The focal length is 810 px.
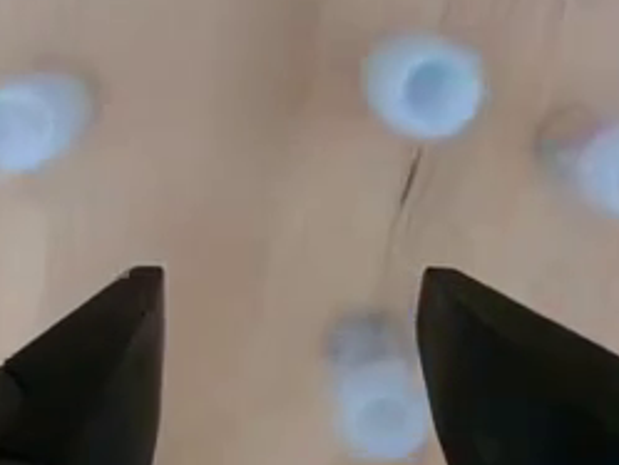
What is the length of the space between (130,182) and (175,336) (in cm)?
7.0

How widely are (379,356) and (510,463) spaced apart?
0.904 ft

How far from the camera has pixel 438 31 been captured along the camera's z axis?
0.321 meters

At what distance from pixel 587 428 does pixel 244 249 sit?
274 mm

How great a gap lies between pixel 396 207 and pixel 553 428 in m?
0.266

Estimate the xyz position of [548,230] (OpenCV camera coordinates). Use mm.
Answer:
(98, -2, 348)

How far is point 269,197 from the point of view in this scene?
1.096 ft

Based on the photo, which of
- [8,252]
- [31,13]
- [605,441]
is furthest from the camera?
[8,252]

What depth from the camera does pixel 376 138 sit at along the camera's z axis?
33.1 centimetres

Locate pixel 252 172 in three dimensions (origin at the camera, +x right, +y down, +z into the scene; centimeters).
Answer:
(-2.4, -2.5, 33.1)

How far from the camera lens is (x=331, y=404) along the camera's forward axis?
363mm

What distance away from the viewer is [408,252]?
346 millimetres

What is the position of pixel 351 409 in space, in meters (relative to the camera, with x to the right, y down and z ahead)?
(0.014, 0.064, 0.302)

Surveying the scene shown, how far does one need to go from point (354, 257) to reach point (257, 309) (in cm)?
4.7

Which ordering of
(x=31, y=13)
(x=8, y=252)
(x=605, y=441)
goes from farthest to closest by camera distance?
(x=8, y=252) → (x=31, y=13) → (x=605, y=441)

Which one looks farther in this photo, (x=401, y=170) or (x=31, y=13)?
(x=401, y=170)

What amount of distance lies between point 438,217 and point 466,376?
0.829 feet

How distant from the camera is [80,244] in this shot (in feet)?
1.092

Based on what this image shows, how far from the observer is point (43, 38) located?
308mm

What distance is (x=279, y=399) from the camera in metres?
0.360

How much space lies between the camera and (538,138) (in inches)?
13.27

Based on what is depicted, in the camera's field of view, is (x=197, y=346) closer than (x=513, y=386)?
No

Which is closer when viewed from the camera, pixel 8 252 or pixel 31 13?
pixel 31 13
